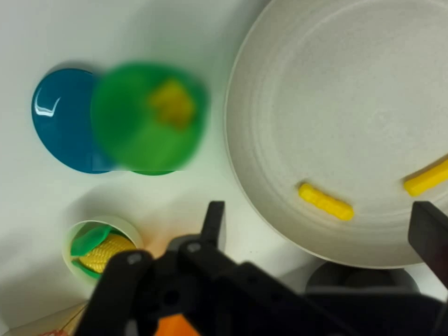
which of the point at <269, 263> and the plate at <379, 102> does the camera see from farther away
The point at <269, 263> lies farther out.
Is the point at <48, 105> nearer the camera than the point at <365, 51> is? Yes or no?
no
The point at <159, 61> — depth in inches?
That's 11.6 inches.
